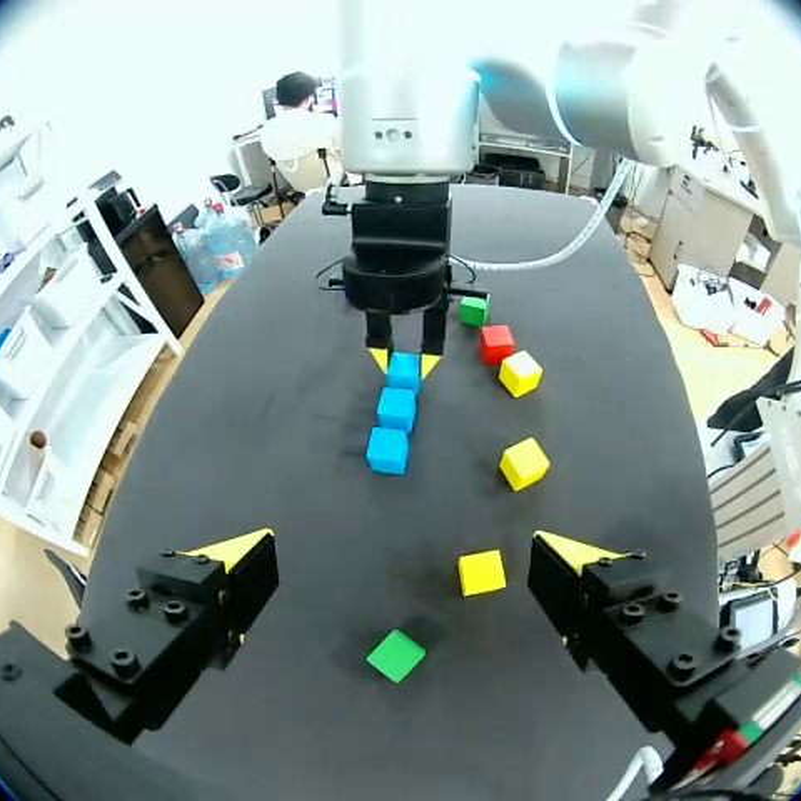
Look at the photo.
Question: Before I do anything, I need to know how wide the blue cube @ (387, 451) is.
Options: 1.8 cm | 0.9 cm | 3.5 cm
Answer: 3.5 cm

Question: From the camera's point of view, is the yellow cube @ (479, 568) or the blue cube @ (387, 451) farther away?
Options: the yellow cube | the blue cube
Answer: the blue cube

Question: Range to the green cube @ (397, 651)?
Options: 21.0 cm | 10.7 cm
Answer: 21.0 cm

